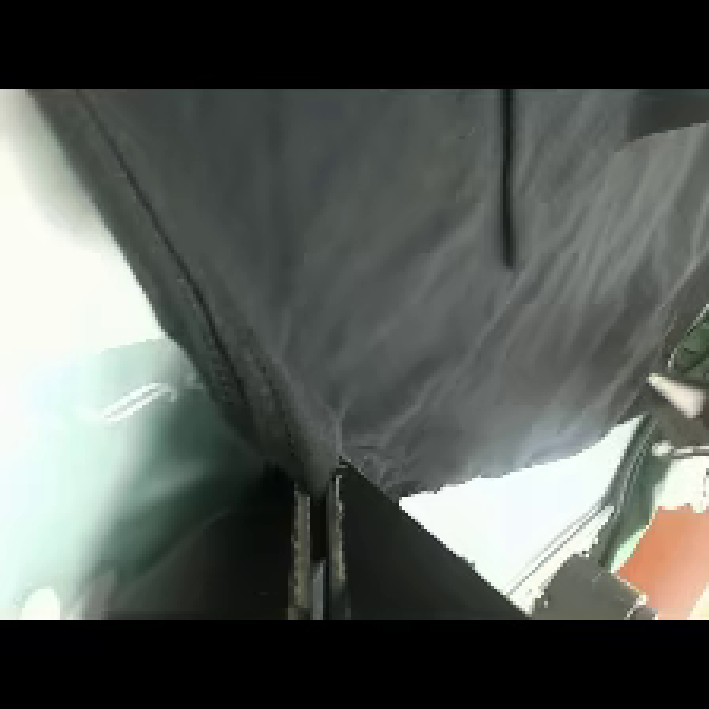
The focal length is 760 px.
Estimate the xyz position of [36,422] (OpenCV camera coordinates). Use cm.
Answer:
(-7.2, 1.4, 18.6)

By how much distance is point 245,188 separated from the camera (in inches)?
8.10

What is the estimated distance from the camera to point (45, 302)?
0.568 ft

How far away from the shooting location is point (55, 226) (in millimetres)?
167

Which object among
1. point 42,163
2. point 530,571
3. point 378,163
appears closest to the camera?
point 42,163

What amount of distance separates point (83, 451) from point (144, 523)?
0.137 feet

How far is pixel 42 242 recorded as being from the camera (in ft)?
0.546

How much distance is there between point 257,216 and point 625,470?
2.146ft

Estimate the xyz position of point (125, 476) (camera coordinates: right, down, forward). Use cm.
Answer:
(-5.9, 3.2, 21.9)

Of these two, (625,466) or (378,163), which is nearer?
(378,163)

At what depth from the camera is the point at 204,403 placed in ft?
0.760

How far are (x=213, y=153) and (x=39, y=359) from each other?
0.066 metres

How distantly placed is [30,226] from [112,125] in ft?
0.094

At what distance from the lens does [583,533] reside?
0.751m

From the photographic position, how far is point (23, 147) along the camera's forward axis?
0.154 metres

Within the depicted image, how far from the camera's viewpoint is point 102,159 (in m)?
0.168

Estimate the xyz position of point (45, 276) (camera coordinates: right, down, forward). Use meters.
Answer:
(-0.064, -0.020, 0.170)

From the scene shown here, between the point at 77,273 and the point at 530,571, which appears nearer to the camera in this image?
the point at 77,273

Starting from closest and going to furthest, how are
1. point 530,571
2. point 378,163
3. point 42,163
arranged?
point 42,163
point 378,163
point 530,571

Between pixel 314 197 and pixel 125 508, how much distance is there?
10.8 cm

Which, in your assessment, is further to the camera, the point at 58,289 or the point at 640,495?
the point at 640,495

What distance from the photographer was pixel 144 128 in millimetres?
173

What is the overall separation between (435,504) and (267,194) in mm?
245
